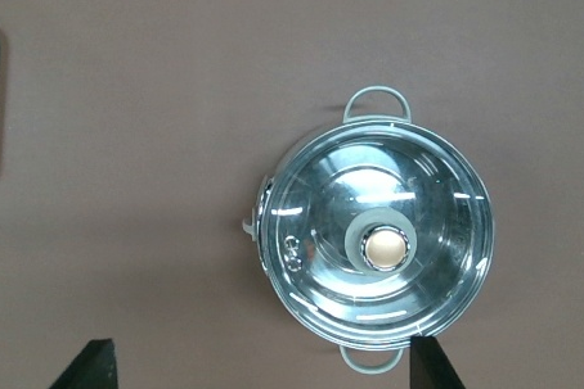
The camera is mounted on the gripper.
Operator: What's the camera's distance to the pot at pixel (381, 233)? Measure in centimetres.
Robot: 46.3cm
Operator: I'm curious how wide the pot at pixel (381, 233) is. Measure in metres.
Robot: 0.251m
